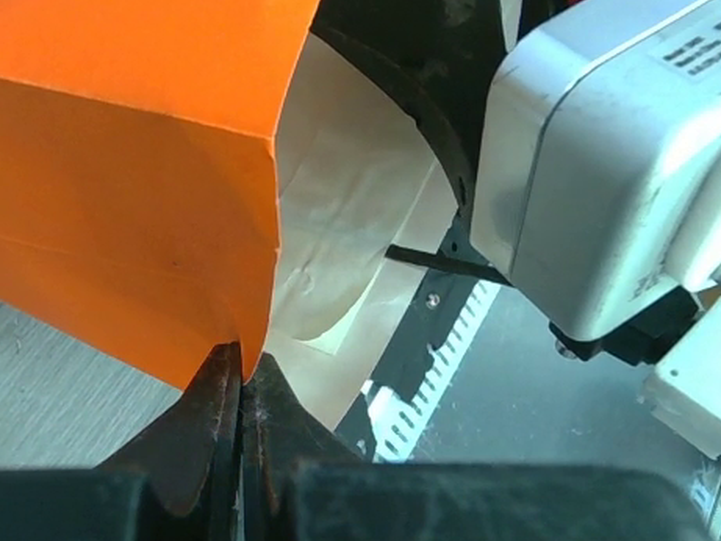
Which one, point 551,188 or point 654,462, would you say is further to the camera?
point 654,462

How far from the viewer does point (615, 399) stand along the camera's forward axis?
636 millimetres

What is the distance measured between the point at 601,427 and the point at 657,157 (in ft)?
1.933

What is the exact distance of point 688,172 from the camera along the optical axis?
0.080m

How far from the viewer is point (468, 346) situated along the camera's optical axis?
1.688 ft

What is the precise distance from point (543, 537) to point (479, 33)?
0.177 metres

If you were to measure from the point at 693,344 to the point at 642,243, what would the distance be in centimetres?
3.2

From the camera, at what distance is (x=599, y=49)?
0.083 meters

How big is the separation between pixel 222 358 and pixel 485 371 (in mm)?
419

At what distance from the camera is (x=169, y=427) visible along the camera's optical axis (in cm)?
9.1

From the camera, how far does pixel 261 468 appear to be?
7.8 centimetres

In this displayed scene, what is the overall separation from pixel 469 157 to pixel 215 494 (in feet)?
0.385

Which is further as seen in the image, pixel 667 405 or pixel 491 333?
pixel 491 333

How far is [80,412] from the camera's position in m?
0.325

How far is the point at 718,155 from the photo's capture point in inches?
3.18

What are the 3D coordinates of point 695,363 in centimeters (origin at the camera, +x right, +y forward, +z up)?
(4.9, 11.0, -1.4)

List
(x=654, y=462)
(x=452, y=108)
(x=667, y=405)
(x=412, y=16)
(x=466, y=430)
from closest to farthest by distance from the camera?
1. (x=667, y=405)
2. (x=452, y=108)
3. (x=412, y=16)
4. (x=466, y=430)
5. (x=654, y=462)

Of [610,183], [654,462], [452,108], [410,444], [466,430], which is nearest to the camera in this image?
[610,183]

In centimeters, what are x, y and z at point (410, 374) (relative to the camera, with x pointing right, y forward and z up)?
(3.2, 47.4, -7.1)

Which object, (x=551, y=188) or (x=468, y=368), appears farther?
(x=468, y=368)

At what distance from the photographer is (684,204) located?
8.5cm

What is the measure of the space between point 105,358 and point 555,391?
0.382 m

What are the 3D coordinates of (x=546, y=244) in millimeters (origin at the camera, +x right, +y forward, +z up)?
(25, 98, 3)
